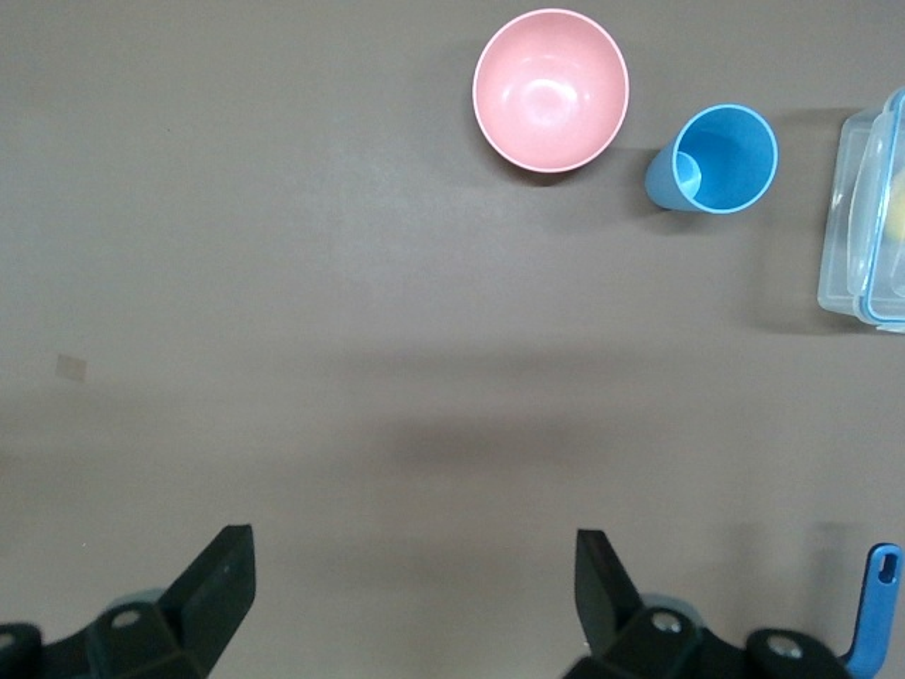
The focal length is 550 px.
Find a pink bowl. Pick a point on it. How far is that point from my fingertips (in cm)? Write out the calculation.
Where the fingertips would meet: pixel (420, 541), depth ≈ 16.4 cm
Pink bowl: pixel (552, 74), depth ≈ 50.4 cm
Forward = object depth - fingertip depth = 50.4 - 16.4 = 34.0 cm
Right of the fingertips ≈ 10.0 cm
Down from the fingertips ≈ -30.7 cm
Total distance = √(forward² + right² + down²) = √(34.0² + 10.0² + (-30.7)²) = 46.9 cm
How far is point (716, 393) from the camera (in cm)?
56.2
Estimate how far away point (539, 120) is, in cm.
51.6
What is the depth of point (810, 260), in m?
0.544
